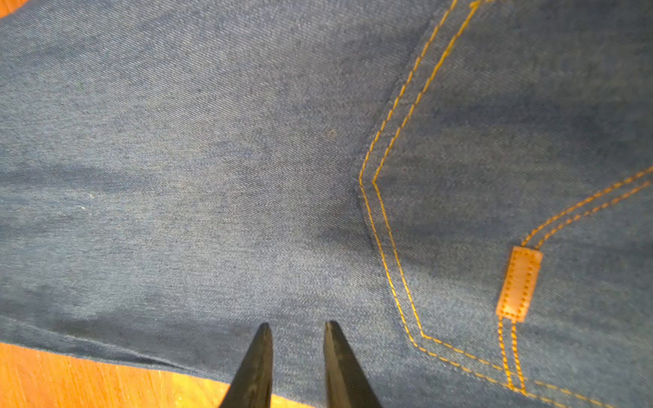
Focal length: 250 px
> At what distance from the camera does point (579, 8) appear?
8.9 cm
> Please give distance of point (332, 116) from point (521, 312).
10.9 cm
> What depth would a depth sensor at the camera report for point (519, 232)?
11.0 cm
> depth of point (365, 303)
13.5 cm
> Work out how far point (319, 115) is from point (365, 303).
9.0 cm
